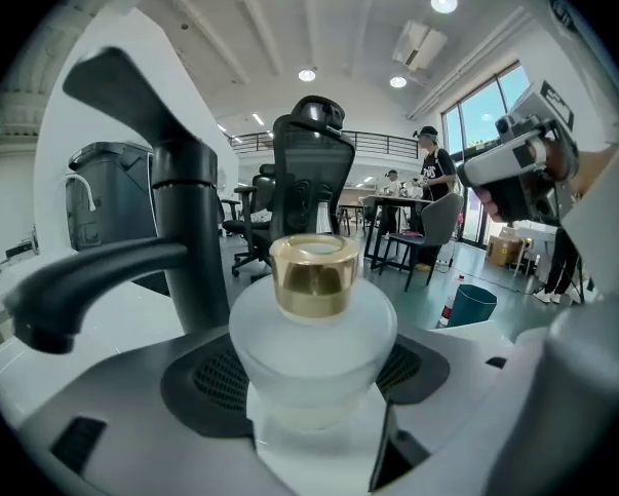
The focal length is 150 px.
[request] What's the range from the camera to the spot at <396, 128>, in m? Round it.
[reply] 4.44 m
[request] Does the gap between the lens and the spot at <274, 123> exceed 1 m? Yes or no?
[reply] no
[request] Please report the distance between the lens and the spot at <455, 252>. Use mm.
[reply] 2297 mm
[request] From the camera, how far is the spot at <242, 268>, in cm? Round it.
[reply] 150 cm
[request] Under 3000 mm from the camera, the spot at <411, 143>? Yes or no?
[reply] no
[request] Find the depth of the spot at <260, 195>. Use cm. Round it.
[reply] 164 cm
